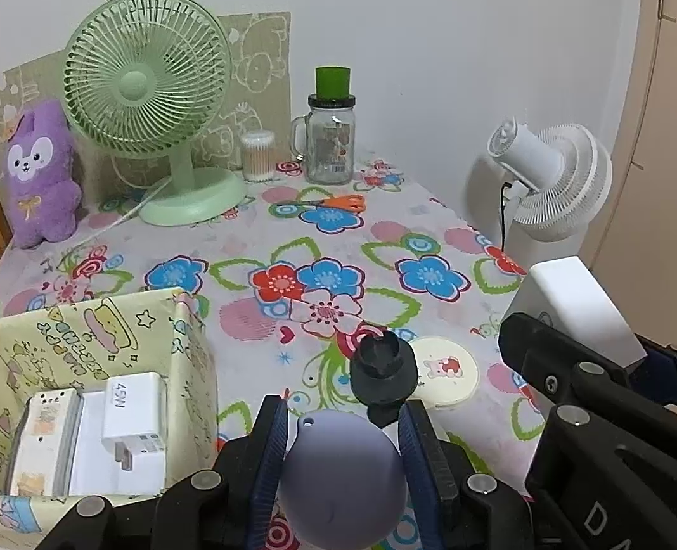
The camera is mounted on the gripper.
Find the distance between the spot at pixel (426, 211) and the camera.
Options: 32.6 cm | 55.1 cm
55.1 cm
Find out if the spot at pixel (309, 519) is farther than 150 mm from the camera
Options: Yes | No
No
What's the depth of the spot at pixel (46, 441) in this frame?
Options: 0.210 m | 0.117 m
0.210 m
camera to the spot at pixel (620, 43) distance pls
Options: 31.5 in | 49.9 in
31.5 in
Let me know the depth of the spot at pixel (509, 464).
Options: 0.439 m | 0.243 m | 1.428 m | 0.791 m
0.243 m
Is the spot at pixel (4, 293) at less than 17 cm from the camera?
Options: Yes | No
No
